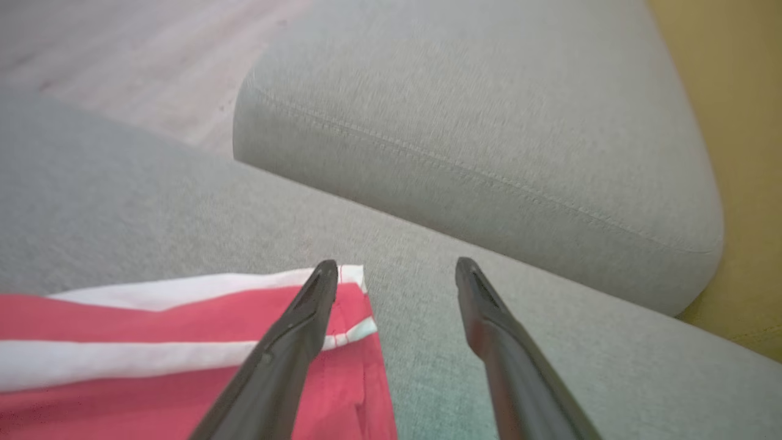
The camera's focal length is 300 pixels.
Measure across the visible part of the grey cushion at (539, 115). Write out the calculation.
Physical span ≈ 50.3 cm
Edge pixels: (291, 26), (713, 178)
Span in the image = √((713 − 291)² + (178 − 26)²) = 449 px
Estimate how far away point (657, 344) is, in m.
0.181
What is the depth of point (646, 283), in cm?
29.4
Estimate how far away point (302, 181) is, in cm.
32.4
